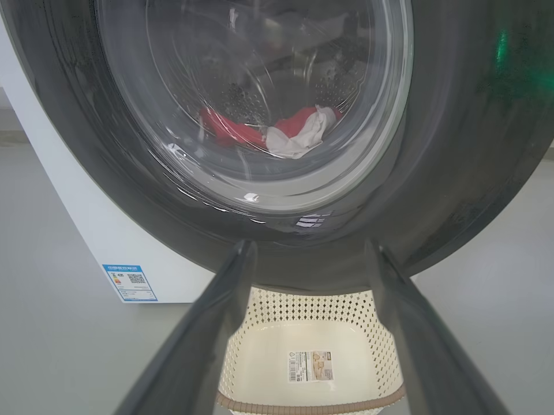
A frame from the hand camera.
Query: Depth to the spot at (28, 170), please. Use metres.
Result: Approximately 1.011 m.
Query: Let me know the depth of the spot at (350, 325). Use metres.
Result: Approximately 0.522 m.
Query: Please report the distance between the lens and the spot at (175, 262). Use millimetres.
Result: Approximately 500 mm.
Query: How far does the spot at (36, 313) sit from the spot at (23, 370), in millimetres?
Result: Approximately 121 mm.
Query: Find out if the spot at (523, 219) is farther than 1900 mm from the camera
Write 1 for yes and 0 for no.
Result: 0
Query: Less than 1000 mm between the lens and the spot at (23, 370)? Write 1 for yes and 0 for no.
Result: 1
